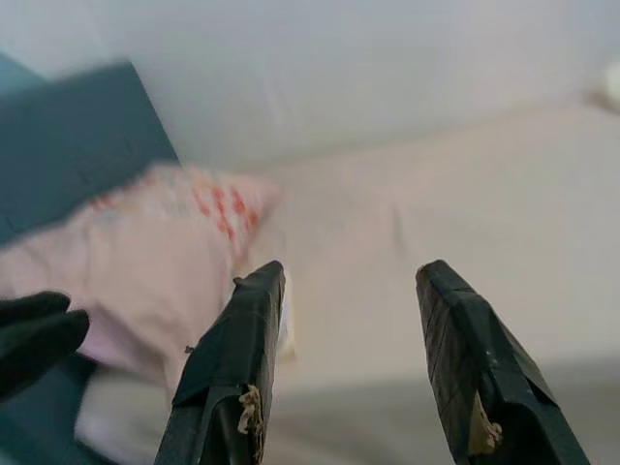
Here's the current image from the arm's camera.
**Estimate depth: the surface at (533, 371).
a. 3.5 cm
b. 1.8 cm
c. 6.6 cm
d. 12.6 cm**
c

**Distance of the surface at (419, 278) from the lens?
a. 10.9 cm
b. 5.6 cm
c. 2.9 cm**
a

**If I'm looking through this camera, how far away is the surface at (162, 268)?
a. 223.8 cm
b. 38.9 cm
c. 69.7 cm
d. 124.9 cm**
c

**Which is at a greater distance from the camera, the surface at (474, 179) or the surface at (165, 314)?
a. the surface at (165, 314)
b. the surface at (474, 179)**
b

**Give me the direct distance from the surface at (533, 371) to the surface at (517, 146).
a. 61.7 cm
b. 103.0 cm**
b

